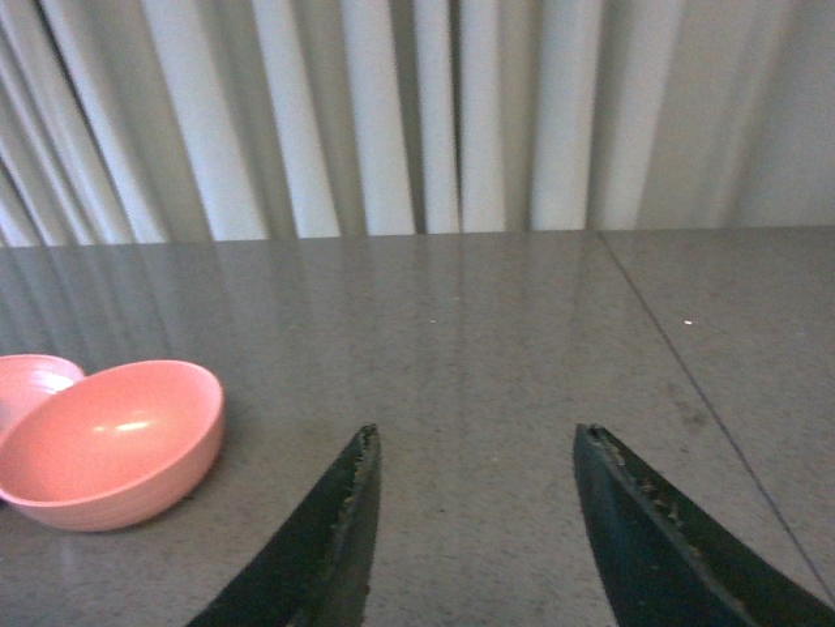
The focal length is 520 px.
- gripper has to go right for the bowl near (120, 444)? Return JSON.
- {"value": false}
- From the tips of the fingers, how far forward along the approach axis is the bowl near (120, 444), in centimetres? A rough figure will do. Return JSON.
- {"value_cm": 19}
